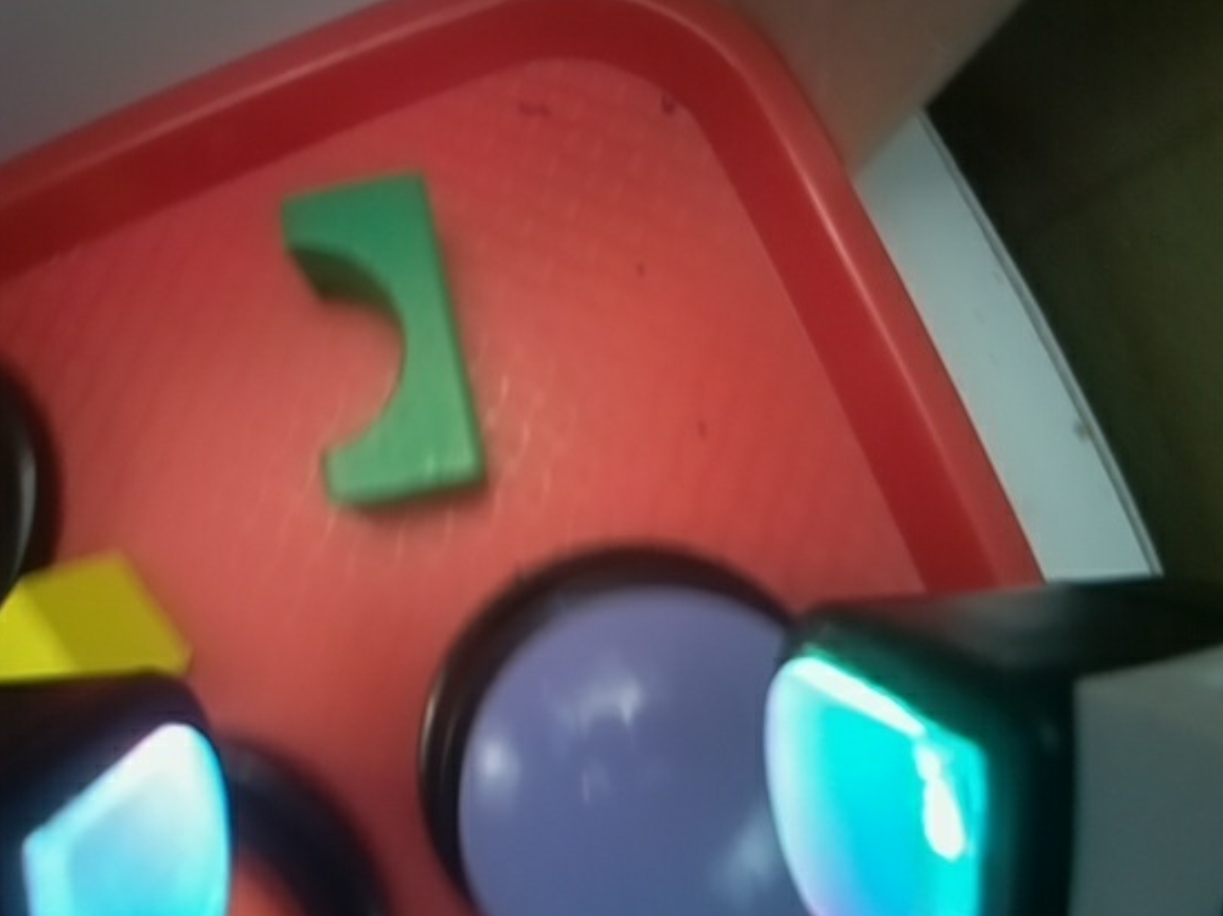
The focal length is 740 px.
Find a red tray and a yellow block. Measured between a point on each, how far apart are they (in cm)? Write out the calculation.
Red tray: pixel (707, 371), depth: about 16.6 cm
Yellow block: pixel (79, 620), depth: about 14.0 cm
Offset in the image plane: about 13.9 cm
Depth offset = 16.6 - 14.0 = 2.6 cm
Total distance = sqrt(offset in the image plane^2 + depth offset^2) = sqrt(13.9^2 + 2.6^2) = 14.1 cm
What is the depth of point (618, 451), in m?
0.163
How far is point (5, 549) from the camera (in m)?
0.147
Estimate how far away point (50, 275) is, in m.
0.169
